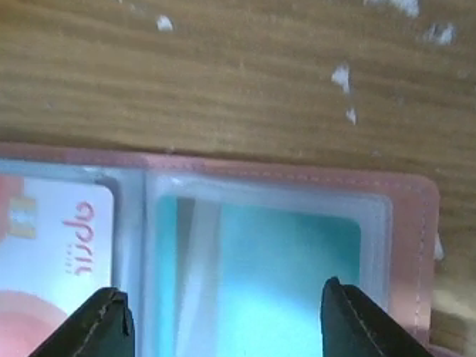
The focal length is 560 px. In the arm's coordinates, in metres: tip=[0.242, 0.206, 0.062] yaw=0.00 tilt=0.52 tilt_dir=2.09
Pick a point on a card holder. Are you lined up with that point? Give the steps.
Card holder: pixel (220, 249)
Where the gripper would land: (272, 262)
Offset right in the image ≈ -0.014 m
Offset up in the image ≈ 0.002 m
Image right, in the arm's axes = (cos(yaw), sin(yaw)) = (cos(0.00), sin(0.00)) = (1.000, 0.000)
Image up, in the arm's axes = (-sin(yaw), cos(yaw)) = (0.000, 1.000)
Move = offset right × image right + offset up × image up = -0.014 × (1.000, 0.000) + 0.002 × (0.000, 1.000) = (-0.014, 0.002) m
Goal = tip + move = (0.242, 0.206) + (-0.014, 0.002) = (0.228, 0.208) m
Distance to move = √((-0.014)² + 0.002²) = 0.014 m
Lined up (within 0.02 m)? 0.014 < 0.02, so yes
